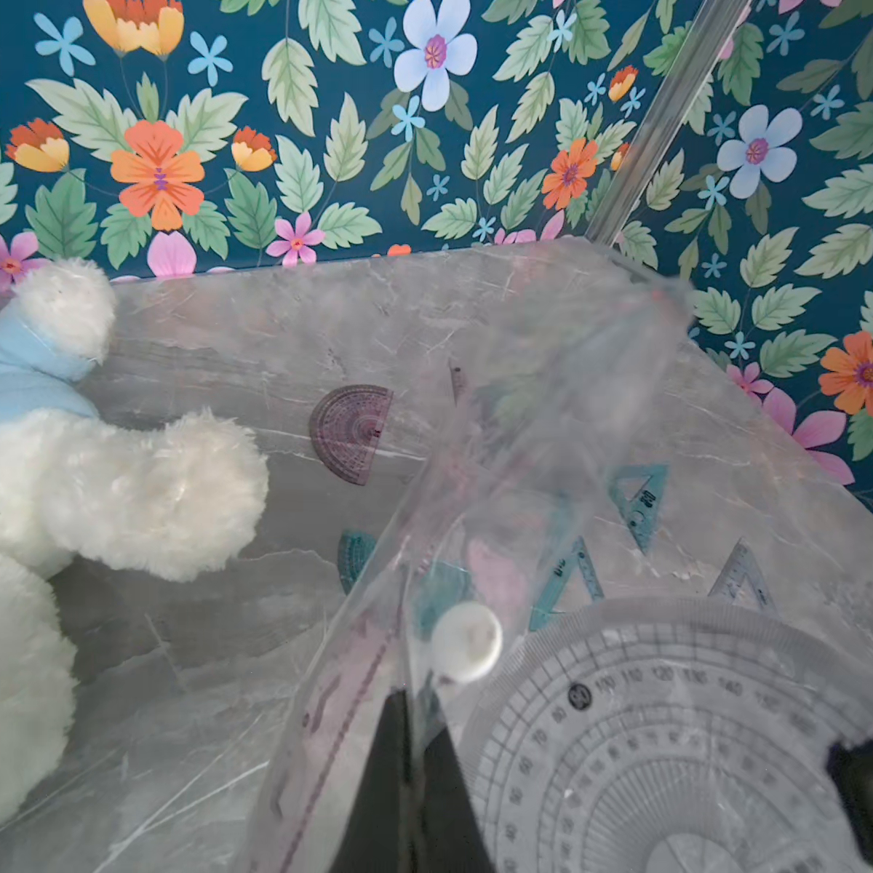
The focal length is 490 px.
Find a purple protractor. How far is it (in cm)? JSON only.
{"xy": [348, 416], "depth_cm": 40.5}
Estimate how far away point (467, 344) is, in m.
0.500
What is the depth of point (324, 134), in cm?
45.6
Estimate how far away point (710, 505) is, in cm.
45.3
